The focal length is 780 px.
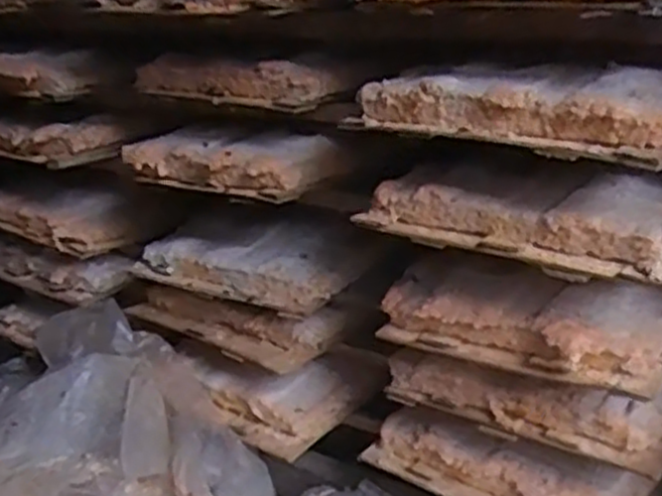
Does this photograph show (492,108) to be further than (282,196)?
No

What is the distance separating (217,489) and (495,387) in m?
0.303

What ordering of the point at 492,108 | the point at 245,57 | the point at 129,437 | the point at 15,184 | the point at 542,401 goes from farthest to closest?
the point at 15,184 > the point at 129,437 > the point at 245,57 > the point at 542,401 > the point at 492,108

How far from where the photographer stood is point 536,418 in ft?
1.935

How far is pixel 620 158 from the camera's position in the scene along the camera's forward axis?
0.465m

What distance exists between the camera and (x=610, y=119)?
0.471 m

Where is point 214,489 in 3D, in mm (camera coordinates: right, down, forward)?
(-110, 230, 747)

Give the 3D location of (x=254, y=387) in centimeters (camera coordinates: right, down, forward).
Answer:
(-7.3, 13.4, 75.1)

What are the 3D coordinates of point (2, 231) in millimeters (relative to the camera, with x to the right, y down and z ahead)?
(-389, -19, 934)

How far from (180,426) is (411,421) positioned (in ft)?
0.765

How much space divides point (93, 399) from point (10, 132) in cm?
30.0

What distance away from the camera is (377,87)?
56.0 cm

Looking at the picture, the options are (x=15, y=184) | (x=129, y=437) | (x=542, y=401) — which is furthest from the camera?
(x=15, y=184)

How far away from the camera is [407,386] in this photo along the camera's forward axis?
649 millimetres

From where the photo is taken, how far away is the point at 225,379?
0.765m

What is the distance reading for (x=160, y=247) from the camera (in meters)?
0.770

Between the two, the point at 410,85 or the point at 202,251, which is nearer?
the point at 410,85

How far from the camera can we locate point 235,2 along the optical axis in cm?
61.2

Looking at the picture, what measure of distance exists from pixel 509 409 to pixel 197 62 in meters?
0.403

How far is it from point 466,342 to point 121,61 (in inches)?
16.28

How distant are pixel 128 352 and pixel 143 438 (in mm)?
93

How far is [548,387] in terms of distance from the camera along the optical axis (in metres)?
0.585

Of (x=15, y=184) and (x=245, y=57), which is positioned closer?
(x=245, y=57)
